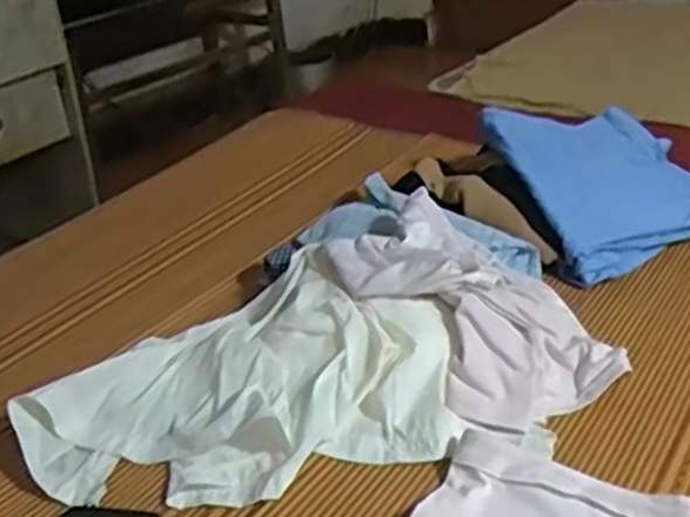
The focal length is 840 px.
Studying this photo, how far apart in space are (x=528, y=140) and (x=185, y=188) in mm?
464

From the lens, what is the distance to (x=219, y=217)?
1.125 m

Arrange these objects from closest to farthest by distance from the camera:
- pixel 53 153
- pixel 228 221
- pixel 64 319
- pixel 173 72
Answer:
pixel 64 319 < pixel 228 221 < pixel 53 153 < pixel 173 72

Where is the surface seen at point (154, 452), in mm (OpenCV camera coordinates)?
(-162, 166, 725)

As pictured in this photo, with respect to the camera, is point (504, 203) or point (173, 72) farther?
point (173, 72)

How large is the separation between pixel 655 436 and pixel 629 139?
1.746ft

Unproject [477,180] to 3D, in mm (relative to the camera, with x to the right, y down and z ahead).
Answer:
(160, -94, 1008)

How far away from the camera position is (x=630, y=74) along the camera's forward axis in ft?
5.611

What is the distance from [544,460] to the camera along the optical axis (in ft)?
2.135

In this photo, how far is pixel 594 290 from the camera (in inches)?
35.76

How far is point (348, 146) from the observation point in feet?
4.341

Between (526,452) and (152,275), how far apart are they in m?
0.537

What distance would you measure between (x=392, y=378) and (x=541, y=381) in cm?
13.3

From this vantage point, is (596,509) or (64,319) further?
(64,319)

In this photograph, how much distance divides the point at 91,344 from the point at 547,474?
0.509 metres

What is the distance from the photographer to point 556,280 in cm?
93.8

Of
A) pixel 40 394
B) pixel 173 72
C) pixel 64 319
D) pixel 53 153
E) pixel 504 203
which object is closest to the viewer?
pixel 40 394

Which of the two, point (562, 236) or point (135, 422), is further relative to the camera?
point (562, 236)

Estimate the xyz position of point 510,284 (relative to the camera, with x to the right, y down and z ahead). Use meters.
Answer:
(0.161, 0.026, 0.811)

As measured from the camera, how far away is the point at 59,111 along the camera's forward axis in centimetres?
173.7

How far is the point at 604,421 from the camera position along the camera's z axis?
0.712 metres

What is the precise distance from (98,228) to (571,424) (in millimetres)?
658

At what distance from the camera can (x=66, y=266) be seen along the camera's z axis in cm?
101.9
